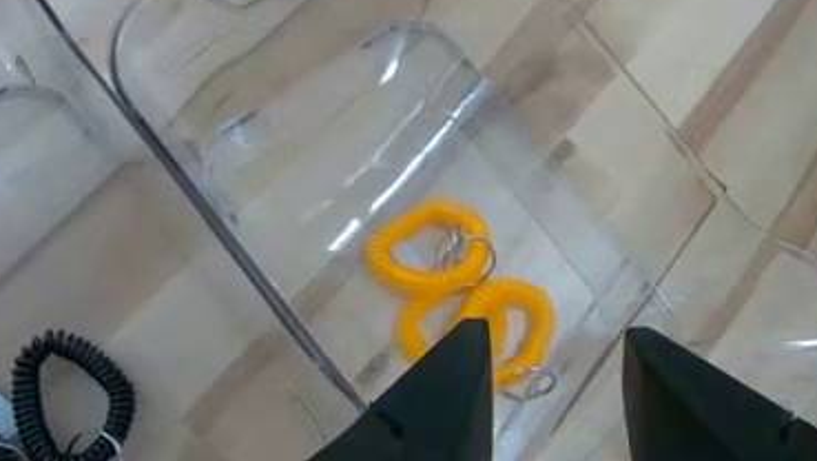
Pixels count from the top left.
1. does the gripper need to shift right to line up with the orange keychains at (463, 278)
no
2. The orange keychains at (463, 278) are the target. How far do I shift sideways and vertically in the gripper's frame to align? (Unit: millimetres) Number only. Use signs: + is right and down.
-29, 82
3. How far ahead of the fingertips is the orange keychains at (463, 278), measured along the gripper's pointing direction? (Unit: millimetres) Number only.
215
